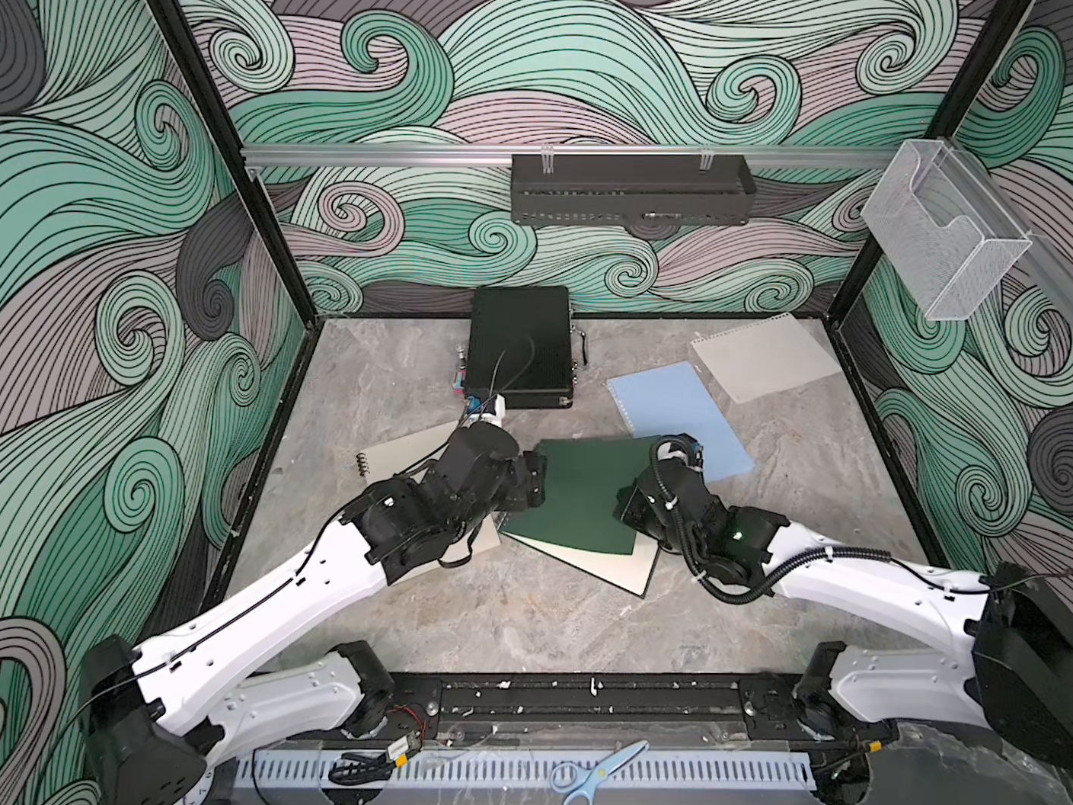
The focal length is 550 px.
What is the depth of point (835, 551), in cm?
53.0
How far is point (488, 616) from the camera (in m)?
0.83
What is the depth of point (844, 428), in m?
1.05
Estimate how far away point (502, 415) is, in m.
0.68
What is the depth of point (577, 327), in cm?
119.8
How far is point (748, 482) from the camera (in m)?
0.97
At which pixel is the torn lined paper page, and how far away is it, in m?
(771, 355), 1.168 m
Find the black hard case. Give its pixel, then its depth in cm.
(522, 338), 114.1 cm
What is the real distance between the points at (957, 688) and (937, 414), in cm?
61.2
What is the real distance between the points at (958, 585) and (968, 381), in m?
0.58
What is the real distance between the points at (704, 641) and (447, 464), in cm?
52.4
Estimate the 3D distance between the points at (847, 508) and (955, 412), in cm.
23.7
